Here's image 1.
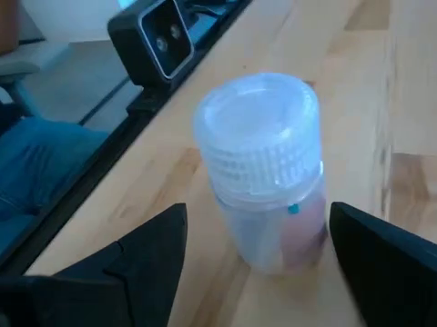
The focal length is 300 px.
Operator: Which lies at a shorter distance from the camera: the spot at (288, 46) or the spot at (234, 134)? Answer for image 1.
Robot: The spot at (234, 134).
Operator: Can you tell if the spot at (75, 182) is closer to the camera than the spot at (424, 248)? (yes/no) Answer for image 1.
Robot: No.
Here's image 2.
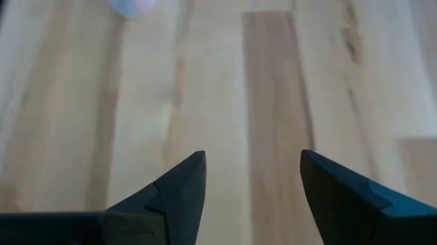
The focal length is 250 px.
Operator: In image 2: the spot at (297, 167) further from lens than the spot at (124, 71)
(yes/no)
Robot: No.
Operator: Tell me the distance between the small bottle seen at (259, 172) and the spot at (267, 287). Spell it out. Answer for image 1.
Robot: Five centimetres.
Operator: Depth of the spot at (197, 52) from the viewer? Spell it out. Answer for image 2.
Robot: Eighteen centimetres.
